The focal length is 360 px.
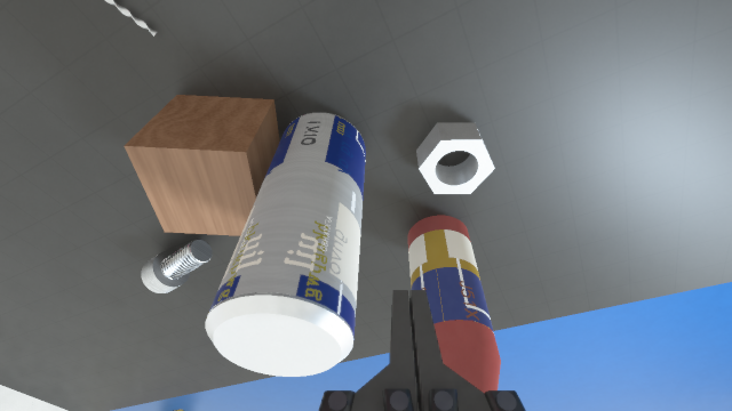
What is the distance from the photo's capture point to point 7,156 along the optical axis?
24.1cm

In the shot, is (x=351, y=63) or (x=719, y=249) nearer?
(x=351, y=63)

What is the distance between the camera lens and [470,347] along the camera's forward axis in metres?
0.186

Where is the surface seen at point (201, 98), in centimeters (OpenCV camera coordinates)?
(-9.4, -6.1, 20.5)

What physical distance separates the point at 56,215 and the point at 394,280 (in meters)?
0.273

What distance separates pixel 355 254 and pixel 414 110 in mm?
102

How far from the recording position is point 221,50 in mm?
190

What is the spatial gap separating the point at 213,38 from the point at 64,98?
105 mm

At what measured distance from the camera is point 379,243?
284 mm

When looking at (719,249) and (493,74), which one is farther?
(719,249)

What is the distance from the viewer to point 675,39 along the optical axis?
7.05 inches

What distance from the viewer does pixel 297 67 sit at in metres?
0.195

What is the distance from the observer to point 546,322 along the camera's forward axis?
1.548m

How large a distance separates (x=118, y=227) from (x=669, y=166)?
39.6 centimetres

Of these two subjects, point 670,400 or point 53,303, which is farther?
point 670,400

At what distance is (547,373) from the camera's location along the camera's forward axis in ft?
6.113

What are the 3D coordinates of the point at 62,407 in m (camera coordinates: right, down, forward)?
(-0.466, 0.310, 0.548)
